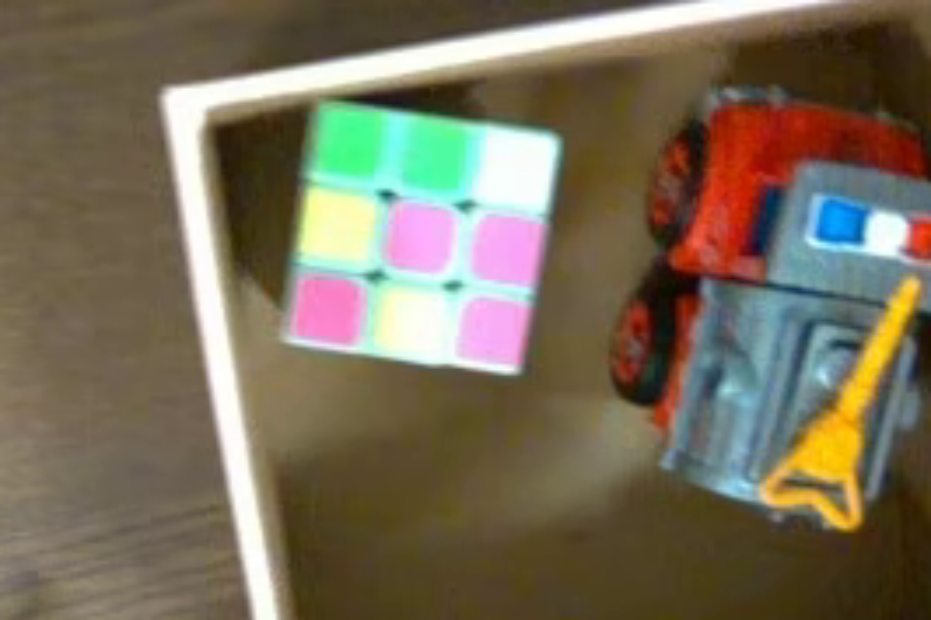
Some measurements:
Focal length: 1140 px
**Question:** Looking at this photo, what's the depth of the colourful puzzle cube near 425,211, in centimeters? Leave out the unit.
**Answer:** 26

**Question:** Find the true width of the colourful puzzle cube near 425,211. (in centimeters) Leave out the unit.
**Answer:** 6

